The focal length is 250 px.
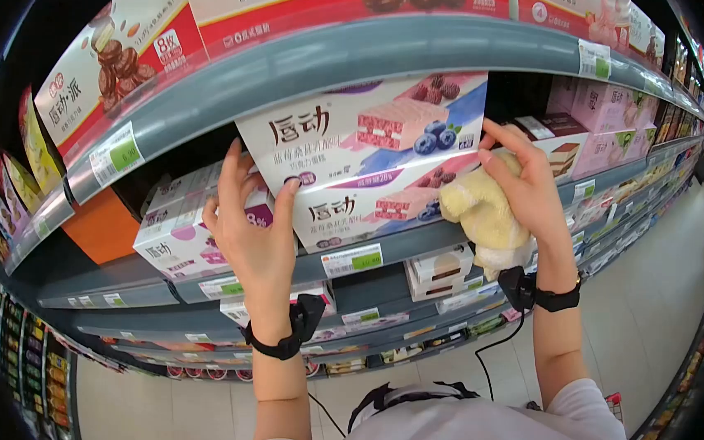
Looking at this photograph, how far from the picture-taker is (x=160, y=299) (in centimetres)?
34.5

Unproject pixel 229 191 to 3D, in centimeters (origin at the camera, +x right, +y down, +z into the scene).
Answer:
(-10.2, -2.3, 19.3)

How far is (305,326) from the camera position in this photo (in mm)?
291

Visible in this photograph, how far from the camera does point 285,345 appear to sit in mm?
247

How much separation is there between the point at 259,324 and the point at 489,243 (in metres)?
0.253

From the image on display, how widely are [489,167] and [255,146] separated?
224 millimetres

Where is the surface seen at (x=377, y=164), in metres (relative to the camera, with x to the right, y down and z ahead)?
(0.026, -0.055, 0.250)

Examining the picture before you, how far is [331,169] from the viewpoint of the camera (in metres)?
0.244

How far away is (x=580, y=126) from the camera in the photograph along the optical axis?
26.6 centimetres

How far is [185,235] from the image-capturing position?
0.860 feet

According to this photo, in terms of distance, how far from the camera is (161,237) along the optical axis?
10.18 inches

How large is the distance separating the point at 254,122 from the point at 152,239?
224 millimetres

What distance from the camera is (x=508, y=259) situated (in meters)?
0.243

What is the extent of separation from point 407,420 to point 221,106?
0.368 metres

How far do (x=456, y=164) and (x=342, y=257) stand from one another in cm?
18.7

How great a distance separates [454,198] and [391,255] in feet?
0.480

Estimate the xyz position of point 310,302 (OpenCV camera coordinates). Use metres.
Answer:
(-0.051, 0.100, 0.296)

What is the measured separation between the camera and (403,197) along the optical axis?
0.935 feet

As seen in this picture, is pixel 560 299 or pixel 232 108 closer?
pixel 232 108

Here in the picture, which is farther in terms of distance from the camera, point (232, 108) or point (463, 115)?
point (463, 115)
